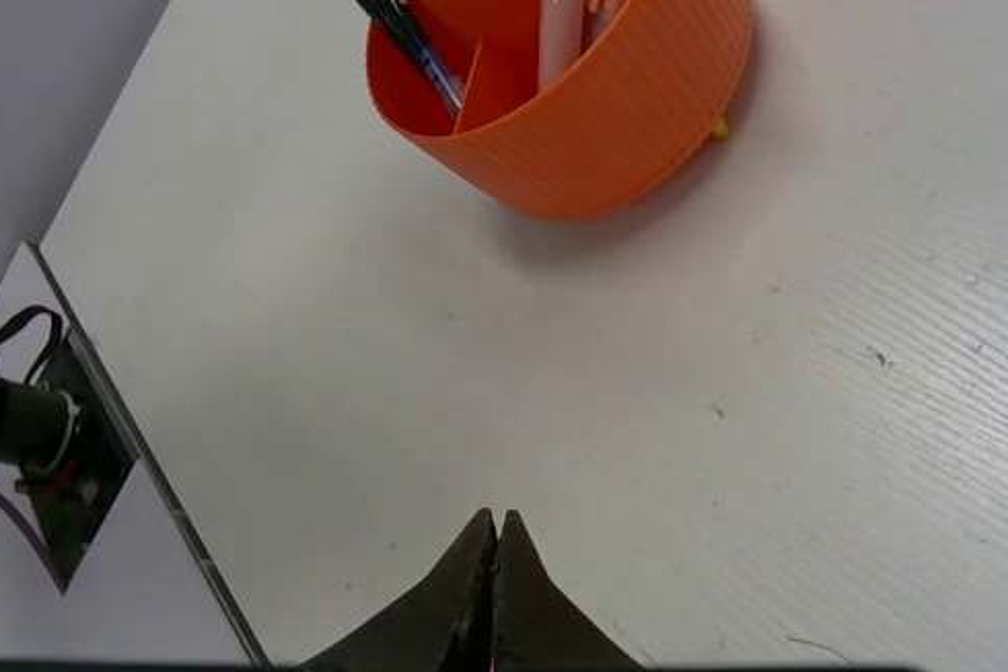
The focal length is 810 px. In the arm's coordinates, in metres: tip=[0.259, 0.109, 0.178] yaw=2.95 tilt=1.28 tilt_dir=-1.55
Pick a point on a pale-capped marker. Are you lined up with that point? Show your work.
Pale-capped marker: pixel (562, 27)
Spot straight below the gripper: (791, 616)
Gap right in the image ≈ -0.029 m
Gap up in the image ≈ 0.196 m
Image right, in the arm's axes = (cos(yaw), sin(yaw)) = (cos(2.95), sin(2.95)) = (-0.982, 0.190)
Image up, in the arm's axes = (-sin(yaw), cos(yaw)) = (-0.190, -0.982)
Move = gap right × image right + gap up × image up = -0.029 × (-0.982, 0.190) + 0.196 × (-0.190, -0.982) = (-0.009, -0.198) m
Goal = tip + move = (0.259, 0.109) + (-0.009, -0.198) = (0.250, -0.089) m
Distance to move = √((-0.009)² + (-0.198)²) = 0.198 m
Lined up (within 0.02 m)? 0.198 ≥ 0.02, so no
